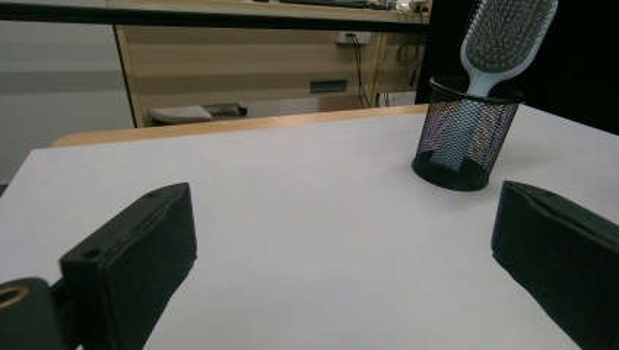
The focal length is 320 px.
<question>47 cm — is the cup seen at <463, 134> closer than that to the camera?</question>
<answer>yes</answer>
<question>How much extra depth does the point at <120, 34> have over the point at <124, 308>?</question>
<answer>107.5 cm</answer>
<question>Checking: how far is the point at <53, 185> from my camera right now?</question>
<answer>28.2 cm</answer>
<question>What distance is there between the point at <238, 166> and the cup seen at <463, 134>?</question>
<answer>22.7 cm</answer>
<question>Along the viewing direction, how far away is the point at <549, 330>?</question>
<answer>18.9 cm</answer>
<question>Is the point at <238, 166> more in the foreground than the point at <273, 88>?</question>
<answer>yes</answer>
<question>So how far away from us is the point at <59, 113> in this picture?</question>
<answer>114.2 cm</answer>
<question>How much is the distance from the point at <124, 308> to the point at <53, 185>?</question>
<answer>29.5 cm</answer>
